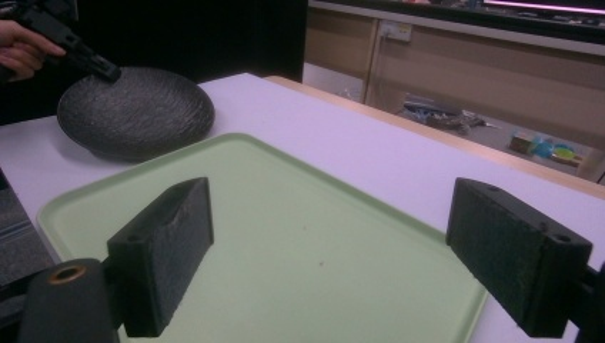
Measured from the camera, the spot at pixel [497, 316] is 25 cm away.
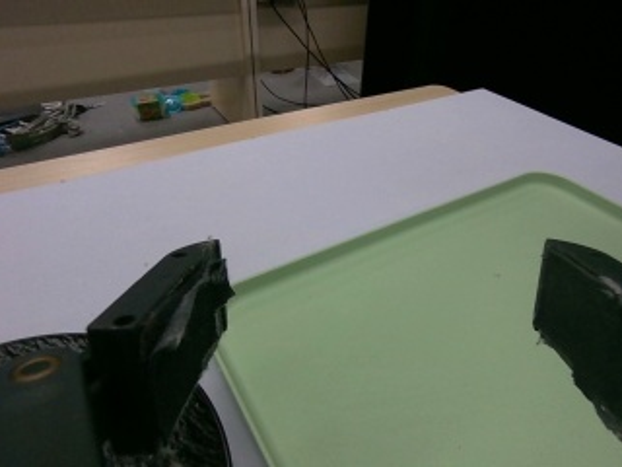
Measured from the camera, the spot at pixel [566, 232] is 36 cm away.
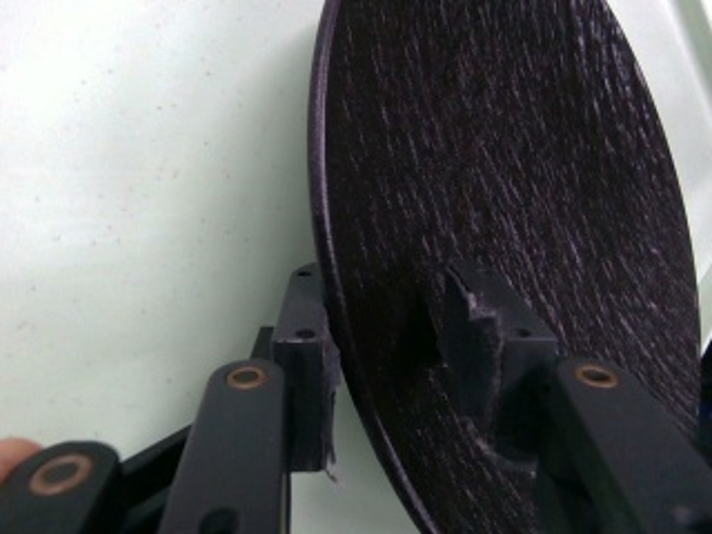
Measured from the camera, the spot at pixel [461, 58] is 14 cm away.
